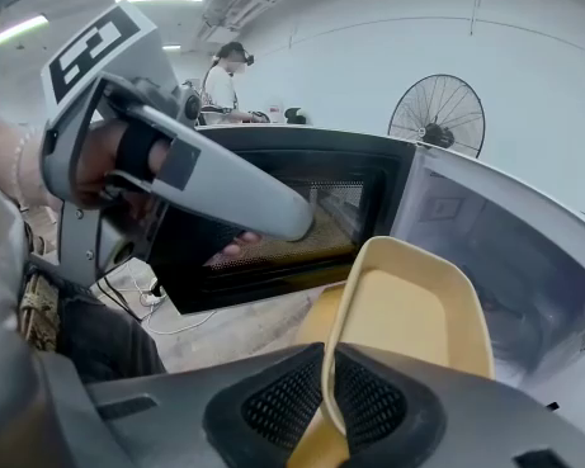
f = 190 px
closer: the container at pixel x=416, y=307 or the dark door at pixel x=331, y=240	the container
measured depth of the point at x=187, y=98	114 mm
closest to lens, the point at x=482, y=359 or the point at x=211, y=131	the point at x=482, y=359
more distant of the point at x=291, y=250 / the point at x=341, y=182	the point at x=291, y=250
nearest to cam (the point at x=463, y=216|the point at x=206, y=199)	the point at x=206, y=199
